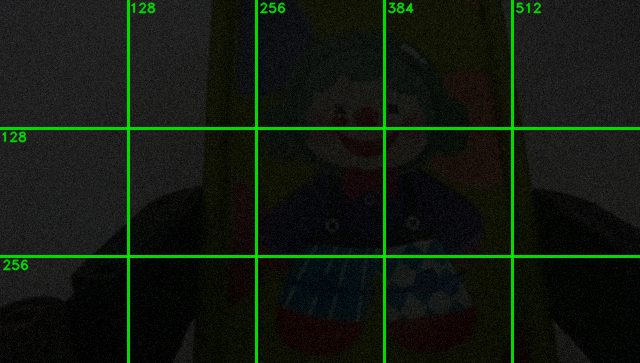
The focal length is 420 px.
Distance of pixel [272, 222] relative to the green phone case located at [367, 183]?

about 2.2 centimeters

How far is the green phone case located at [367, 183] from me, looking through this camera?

about 9.1 centimeters

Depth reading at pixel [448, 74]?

about 9.5 centimeters

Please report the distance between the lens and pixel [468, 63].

about 9.6 centimeters

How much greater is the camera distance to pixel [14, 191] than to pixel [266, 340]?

about 9.0 centimeters

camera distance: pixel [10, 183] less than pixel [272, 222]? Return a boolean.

false

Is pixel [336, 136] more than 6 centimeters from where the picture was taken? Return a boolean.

true

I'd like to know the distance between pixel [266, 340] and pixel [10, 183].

about 15.3 centimeters

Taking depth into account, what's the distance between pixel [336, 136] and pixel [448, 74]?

about 3.0 centimeters

